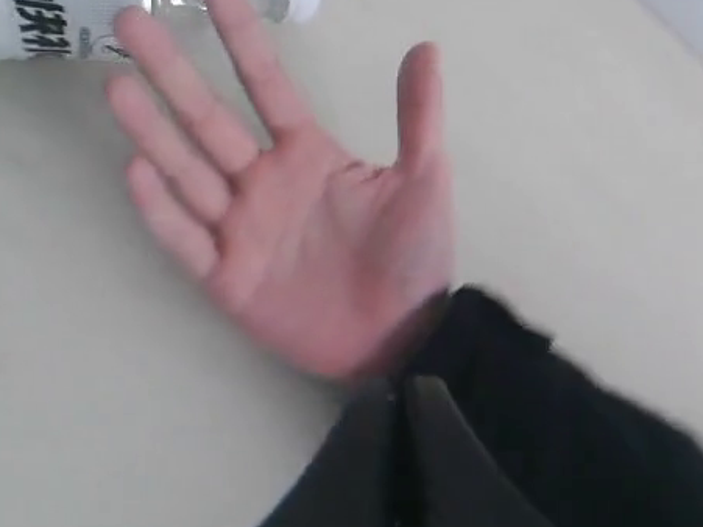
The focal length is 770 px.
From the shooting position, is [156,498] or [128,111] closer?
[128,111]

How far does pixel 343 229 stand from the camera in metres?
0.311

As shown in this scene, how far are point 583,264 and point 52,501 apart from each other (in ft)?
1.015

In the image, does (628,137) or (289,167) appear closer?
(289,167)

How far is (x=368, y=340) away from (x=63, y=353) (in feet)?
0.455

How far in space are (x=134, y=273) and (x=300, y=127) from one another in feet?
0.380

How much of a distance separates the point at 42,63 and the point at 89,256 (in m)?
0.098

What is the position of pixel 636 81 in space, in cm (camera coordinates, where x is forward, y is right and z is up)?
(50.8, 19.4, 12.3)

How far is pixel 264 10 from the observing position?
394 mm

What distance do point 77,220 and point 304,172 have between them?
0.121m

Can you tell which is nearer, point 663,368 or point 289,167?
point 289,167

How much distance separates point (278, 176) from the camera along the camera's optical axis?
309mm

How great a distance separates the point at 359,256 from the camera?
12.21 inches

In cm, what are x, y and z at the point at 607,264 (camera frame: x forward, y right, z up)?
(46.8, 15.8, -0.1)

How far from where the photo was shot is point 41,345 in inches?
13.71

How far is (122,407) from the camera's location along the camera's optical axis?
35.5 cm

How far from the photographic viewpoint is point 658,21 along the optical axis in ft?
1.654

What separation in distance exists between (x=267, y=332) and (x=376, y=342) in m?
0.045

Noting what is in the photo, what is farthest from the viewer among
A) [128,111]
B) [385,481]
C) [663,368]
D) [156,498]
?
[663,368]

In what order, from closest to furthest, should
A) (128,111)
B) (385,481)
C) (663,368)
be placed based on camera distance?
(385,481) → (128,111) → (663,368)

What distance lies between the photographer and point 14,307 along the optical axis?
34.8 centimetres

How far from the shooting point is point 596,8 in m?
0.508

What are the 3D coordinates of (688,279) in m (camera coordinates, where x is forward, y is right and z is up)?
(0.489, 0.218, -0.011)
